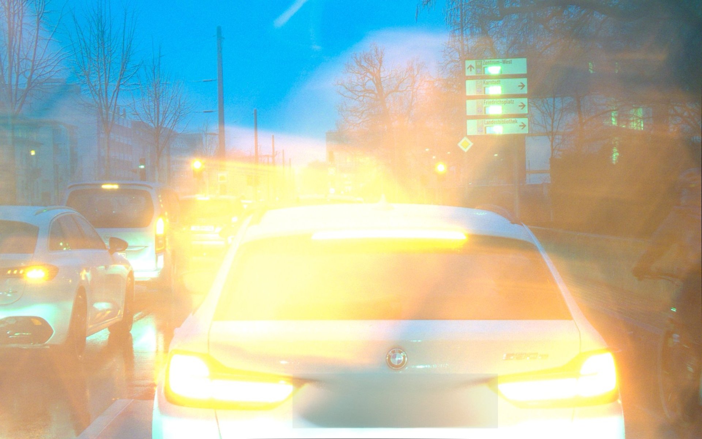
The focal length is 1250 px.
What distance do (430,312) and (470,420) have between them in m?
0.38

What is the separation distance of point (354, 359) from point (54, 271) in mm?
6910

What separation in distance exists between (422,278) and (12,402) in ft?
23.0

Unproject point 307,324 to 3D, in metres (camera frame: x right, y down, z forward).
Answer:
(-0.14, 0.37, 4.28)

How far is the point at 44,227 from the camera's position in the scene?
11087 mm

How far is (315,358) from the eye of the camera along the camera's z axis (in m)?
4.25

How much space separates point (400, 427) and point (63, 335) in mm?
6946

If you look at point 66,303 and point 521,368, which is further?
point 66,303

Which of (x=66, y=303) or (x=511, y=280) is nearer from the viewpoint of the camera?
(x=511, y=280)

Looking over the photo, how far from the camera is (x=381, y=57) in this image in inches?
1413

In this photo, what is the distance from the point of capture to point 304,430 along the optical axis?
4.21m

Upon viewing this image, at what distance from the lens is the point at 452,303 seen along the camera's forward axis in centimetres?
425

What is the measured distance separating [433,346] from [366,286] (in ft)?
1.00

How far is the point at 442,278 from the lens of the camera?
427 cm

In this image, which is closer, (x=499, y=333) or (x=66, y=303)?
(x=499, y=333)

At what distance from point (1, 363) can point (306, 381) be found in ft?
22.4

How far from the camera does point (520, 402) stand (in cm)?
425

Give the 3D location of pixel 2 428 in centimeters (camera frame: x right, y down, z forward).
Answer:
(-288, 176, 1041)

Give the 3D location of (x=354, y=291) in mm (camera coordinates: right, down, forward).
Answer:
(19, 259, 4279)

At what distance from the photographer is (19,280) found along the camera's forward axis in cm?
1053

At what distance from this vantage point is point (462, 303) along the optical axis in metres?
4.26
